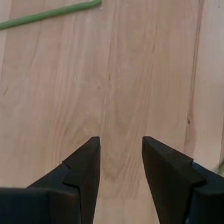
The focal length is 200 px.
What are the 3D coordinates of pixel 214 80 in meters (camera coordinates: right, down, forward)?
(0.115, -0.036, 0.231)

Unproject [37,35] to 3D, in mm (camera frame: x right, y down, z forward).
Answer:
(-67, -70, 180)

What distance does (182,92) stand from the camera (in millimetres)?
219

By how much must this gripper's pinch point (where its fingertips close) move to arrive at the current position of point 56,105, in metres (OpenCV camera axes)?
(-0.057, -0.026, 0.074)

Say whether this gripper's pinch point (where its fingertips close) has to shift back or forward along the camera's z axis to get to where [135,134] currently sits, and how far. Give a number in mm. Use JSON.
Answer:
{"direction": "forward", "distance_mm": 94}

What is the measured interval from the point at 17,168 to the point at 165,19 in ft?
0.681

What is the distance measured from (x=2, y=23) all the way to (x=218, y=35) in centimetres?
22.4

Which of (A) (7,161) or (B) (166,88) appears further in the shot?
(B) (166,88)

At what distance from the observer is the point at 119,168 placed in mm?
199

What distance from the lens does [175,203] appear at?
2.78 inches

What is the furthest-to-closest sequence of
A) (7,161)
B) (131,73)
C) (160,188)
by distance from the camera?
(131,73) → (7,161) → (160,188)

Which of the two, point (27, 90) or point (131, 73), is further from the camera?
point (131, 73)

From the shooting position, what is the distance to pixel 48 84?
182 millimetres

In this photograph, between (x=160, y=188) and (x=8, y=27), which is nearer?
(x=160, y=188)

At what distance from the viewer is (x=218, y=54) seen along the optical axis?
0.763ft

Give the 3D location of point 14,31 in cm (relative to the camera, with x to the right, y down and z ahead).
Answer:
(-8.7, -7.1, 17.4)

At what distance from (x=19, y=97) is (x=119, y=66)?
0.323ft

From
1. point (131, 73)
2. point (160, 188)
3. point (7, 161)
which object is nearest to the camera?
point (160, 188)

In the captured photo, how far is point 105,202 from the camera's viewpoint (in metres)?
0.195

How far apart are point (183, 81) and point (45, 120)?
0.489ft

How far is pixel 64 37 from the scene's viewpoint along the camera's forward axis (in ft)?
0.612

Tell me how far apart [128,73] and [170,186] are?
145 mm

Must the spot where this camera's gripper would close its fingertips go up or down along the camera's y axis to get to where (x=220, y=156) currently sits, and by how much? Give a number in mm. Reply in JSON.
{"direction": "down", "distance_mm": 30}

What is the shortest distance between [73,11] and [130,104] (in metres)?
0.105

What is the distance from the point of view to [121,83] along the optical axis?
0.659 ft

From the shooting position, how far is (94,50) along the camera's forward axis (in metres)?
0.194

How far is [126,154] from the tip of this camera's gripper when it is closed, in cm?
9.5
